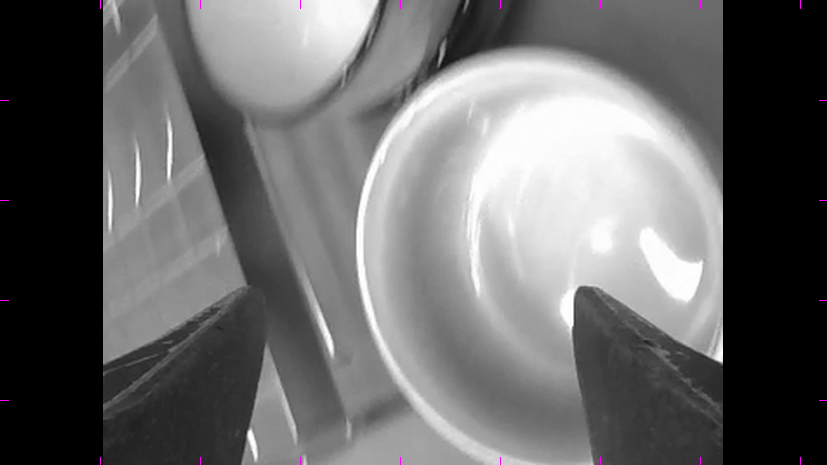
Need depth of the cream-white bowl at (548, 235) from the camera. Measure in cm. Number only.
28.3
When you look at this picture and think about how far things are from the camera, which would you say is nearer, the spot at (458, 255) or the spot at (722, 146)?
spot at (722, 146)
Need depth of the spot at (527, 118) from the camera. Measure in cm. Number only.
26.7
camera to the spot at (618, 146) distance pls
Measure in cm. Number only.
25.4
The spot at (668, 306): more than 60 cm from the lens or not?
no
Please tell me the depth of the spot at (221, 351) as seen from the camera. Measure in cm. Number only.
11.7
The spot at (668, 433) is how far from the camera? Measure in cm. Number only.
9.0
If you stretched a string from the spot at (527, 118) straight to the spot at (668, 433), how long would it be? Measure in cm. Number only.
19.2
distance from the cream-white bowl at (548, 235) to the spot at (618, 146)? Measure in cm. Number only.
4.9
